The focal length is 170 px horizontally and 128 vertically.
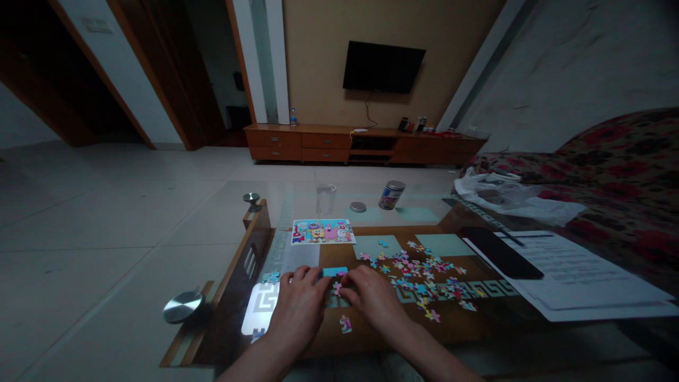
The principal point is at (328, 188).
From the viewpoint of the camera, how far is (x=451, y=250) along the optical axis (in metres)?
0.41

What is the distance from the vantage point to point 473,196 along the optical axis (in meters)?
0.62

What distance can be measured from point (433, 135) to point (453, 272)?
1889 mm

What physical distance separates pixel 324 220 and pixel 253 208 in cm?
30.7

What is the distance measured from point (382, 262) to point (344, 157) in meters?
1.45

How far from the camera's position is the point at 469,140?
1.78 m

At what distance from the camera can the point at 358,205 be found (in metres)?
0.54

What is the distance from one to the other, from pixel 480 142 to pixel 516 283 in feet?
6.99

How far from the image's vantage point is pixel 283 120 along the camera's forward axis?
1688 millimetres

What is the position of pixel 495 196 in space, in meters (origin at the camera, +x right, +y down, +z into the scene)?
(0.582, 0.038, 0.578)

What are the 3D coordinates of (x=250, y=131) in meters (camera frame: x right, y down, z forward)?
(-0.651, -0.640, 1.390)

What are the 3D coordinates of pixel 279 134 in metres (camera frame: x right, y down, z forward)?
(-0.430, -0.623, 1.446)

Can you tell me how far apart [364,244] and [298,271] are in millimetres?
189

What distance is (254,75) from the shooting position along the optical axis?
1.41m

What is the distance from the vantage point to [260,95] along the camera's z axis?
153.4 centimetres

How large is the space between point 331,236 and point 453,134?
2.08m

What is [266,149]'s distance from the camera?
5.021 feet

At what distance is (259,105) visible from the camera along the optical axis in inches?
62.39
